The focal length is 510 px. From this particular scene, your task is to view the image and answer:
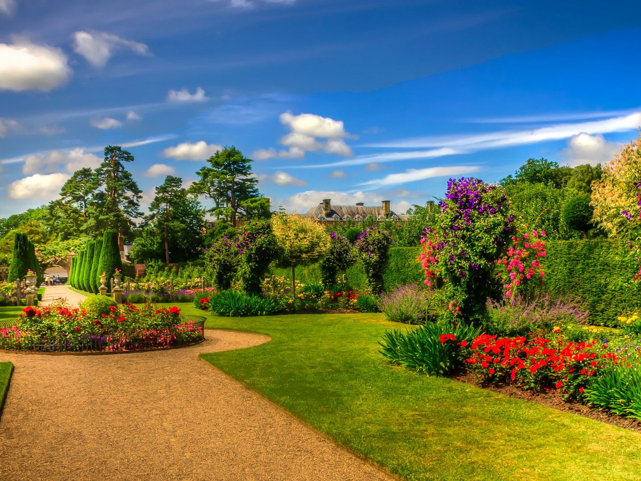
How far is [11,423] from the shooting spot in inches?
251

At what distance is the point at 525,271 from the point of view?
31.3 feet

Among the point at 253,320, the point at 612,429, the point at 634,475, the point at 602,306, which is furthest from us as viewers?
the point at 253,320

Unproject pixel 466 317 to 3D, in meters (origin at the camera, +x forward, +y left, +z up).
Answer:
(9.55, -2.72, -1.43)

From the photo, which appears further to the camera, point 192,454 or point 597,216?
point 597,216

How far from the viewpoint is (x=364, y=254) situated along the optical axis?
19825 mm

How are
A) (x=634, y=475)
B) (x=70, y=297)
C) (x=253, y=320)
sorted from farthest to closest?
1. (x=70, y=297)
2. (x=253, y=320)
3. (x=634, y=475)

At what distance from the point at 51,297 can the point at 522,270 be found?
26.2 meters

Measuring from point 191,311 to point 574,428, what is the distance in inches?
633

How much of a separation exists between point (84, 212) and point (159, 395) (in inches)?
1653

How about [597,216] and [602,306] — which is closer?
[602,306]

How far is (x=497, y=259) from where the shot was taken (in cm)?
930

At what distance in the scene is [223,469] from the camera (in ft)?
16.4

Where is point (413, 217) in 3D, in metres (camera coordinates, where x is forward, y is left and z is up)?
(29.62, -5.37, 1.34)

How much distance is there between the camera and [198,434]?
19.6ft

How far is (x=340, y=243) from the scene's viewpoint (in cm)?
2134

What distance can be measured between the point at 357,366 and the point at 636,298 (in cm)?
780

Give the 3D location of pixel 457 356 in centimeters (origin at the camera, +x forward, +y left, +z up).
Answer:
(861, -229, -195)

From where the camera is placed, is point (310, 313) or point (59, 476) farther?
point (310, 313)

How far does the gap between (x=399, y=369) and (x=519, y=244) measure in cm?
322

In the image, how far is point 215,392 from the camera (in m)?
7.79

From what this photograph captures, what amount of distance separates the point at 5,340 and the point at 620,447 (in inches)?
459

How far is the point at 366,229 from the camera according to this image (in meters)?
20.5
